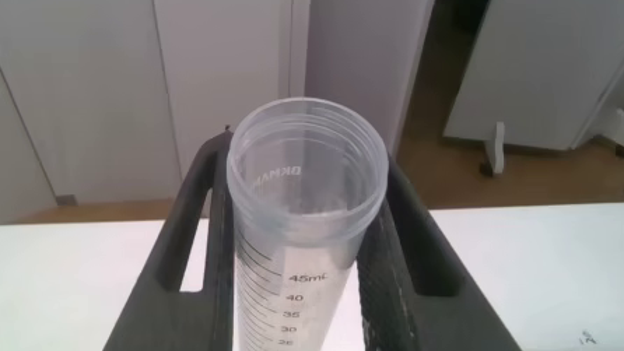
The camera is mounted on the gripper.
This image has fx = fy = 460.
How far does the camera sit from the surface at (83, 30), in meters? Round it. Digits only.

0.98

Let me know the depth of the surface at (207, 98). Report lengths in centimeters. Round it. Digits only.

105

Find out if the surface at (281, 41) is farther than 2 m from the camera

no

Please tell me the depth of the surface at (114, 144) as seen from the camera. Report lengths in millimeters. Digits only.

1213

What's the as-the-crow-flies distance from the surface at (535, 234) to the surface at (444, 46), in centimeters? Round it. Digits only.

185

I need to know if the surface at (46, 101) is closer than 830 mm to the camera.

no

